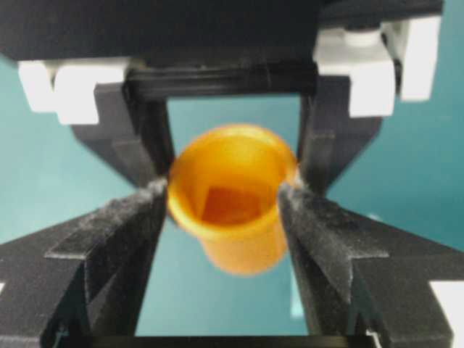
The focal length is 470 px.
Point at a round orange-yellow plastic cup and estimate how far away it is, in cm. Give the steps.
Pixel: (226, 177)
Edges: (221, 268), (238, 125)
Apparent span = √((238 − 221)² + (268 − 125)²) = 144 px
Physical span ≈ 7.1 cm
Distance from the camera = focal length × physical span / apparent span = 470 × 7.1 / 144 = 23.2 cm
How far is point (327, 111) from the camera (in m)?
0.164
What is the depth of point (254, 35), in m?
0.072
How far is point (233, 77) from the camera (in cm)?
17.2
